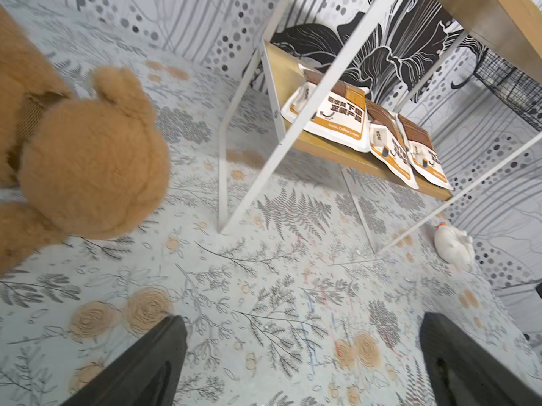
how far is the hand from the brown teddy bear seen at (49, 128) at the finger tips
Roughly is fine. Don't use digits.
Two hundred thirty-three millimetres
